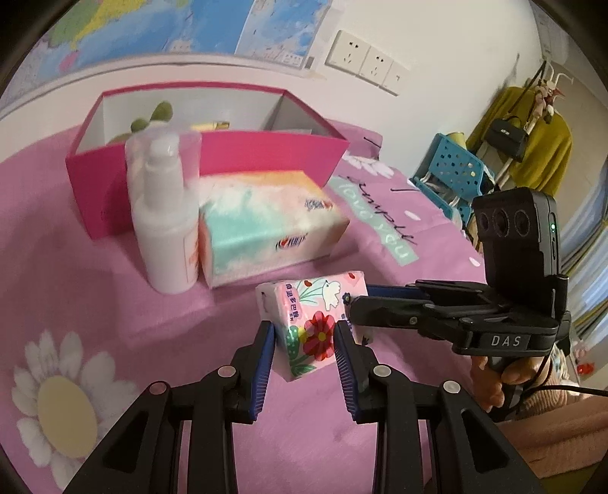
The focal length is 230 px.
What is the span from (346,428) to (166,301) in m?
0.161

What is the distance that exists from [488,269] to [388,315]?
119 mm

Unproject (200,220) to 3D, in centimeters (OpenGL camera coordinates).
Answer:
(-7.1, 3.0, -14.6)

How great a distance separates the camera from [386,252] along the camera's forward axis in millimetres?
279

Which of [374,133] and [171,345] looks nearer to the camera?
[171,345]

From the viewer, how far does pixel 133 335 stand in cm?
12.5

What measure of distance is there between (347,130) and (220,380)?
54.9 centimetres

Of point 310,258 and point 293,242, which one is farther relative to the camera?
point 310,258

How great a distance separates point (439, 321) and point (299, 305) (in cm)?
7.5

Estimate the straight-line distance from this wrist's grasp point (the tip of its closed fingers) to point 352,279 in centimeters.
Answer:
4.2

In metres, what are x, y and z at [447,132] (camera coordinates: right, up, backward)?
(0.550, 0.511, -0.673)

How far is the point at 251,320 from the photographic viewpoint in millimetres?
168

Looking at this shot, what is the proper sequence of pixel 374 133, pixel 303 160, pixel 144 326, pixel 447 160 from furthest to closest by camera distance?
pixel 447 160
pixel 374 133
pixel 303 160
pixel 144 326

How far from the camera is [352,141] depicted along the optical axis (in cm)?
50.0

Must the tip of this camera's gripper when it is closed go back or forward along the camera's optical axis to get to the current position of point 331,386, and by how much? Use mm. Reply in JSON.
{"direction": "forward", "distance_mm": 24}

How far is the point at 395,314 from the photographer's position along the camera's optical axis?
0.394 ft

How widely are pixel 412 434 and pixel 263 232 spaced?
142 millimetres

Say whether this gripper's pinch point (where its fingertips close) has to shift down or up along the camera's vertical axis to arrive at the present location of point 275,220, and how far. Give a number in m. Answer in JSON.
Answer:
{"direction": "up", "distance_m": 0.067}

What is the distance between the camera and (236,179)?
18.0cm

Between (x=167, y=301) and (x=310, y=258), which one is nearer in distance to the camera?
(x=167, y=301)

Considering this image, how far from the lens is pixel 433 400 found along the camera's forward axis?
0.199 feet

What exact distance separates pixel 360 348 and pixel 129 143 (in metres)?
0.145

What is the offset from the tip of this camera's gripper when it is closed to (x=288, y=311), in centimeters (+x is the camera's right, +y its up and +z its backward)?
(-0.8, 1.2, 1.8)

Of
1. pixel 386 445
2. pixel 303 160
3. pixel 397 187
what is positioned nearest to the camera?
pixel 386 445

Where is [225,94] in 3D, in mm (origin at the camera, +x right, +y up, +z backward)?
(-114, 246, -258)

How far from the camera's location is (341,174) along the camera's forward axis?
384 millimetres

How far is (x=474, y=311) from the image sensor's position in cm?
10.8
